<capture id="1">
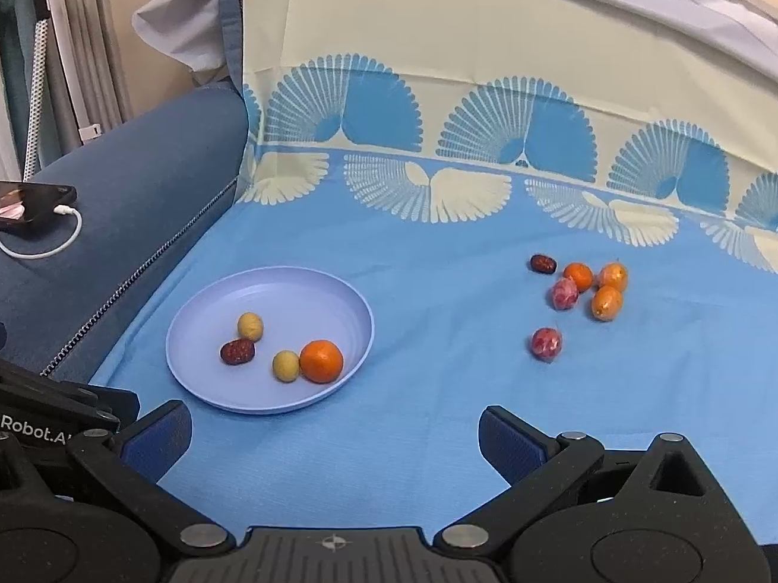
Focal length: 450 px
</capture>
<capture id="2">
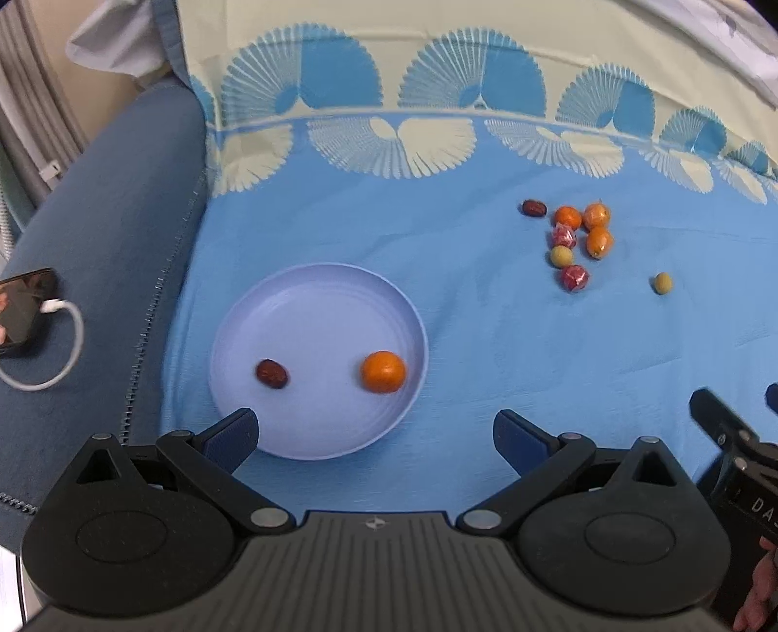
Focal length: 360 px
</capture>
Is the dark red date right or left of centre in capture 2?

left

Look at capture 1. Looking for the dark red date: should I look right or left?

left

